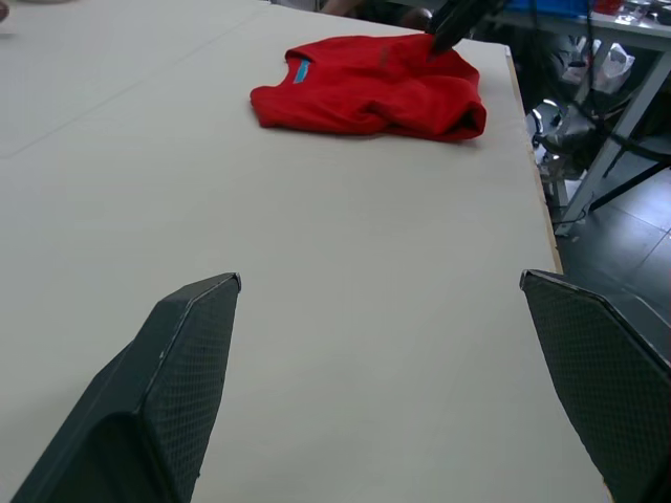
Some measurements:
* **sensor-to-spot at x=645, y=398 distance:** 61 mm
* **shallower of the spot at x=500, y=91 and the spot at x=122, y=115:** the spot at x=122, y=115
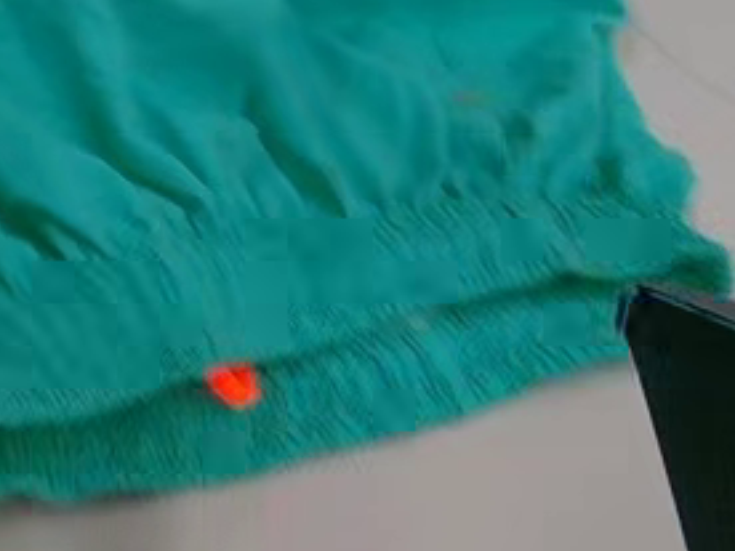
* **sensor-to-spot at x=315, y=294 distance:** 213 mm
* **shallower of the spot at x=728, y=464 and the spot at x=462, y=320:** the spot at x=728, y=464
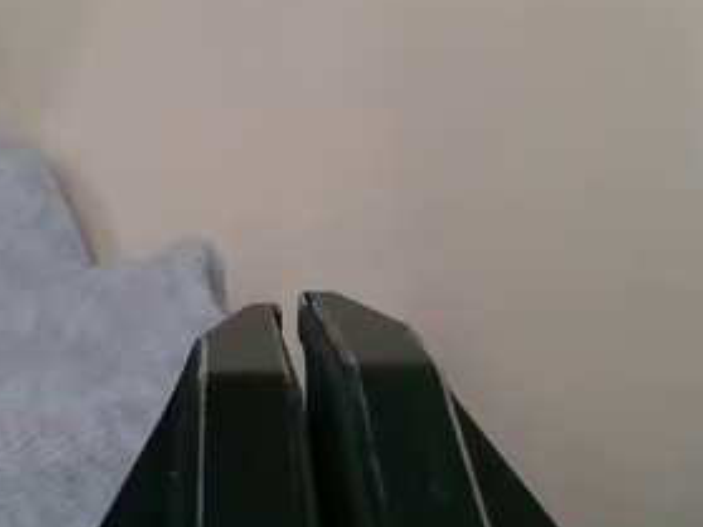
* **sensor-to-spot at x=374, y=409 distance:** 73 mm
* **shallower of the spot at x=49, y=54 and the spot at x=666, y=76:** the spot at x=666, y=76
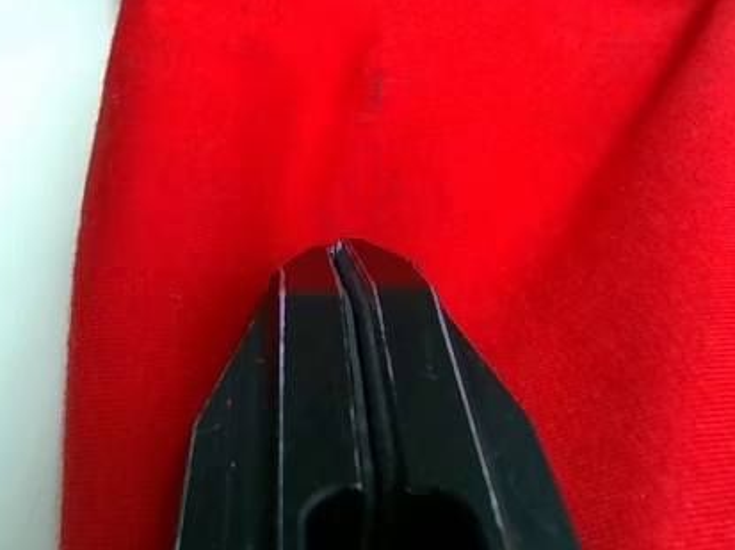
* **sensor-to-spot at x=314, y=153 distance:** 106 mm
